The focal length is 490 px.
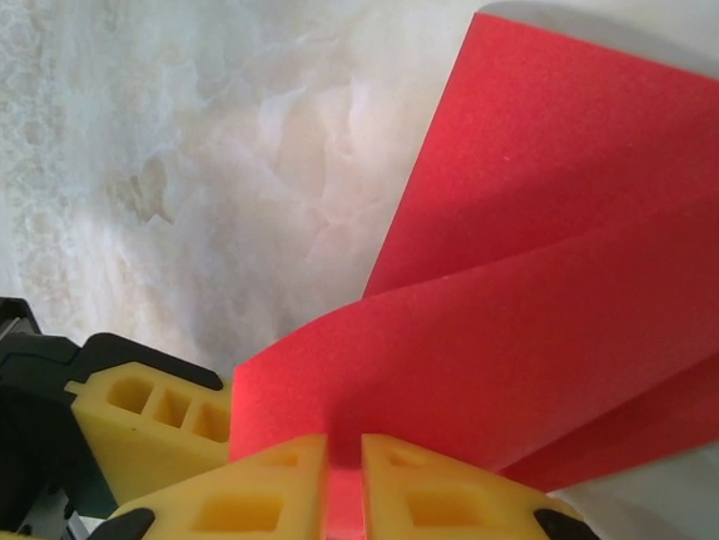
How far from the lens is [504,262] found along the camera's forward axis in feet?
0.249

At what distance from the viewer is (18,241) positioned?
1.448 feet

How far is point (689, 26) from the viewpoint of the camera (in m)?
0.068

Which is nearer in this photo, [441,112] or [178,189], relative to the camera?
[441,112]

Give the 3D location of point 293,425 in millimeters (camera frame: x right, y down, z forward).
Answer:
(-13, 30, 93)

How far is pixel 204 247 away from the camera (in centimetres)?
17.6

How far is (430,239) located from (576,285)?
3.6 centimetres

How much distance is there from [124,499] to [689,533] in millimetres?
120

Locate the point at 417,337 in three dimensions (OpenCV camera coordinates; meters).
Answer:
(0.009, 0.011, 0.080)

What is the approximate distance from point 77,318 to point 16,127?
0.602 ft

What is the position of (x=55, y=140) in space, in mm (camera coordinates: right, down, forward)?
(-193, -82, 305)

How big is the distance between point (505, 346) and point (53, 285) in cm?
37.8

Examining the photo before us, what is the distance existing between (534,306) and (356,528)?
0.062 meters

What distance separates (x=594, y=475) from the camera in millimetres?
83

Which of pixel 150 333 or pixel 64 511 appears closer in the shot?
pixel 64 511

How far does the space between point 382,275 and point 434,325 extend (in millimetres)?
35

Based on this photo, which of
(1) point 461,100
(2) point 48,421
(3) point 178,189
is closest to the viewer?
(1) point 461,100

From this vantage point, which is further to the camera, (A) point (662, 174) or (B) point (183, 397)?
(B) point (183, 397)

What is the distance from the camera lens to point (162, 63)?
0.182m

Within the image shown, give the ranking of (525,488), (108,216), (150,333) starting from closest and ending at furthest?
(525,488) < (150,333) < (108,216)

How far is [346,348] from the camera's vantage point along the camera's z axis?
8.6cm

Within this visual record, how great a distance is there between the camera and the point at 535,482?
3.46 inches

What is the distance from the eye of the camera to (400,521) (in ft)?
0.200
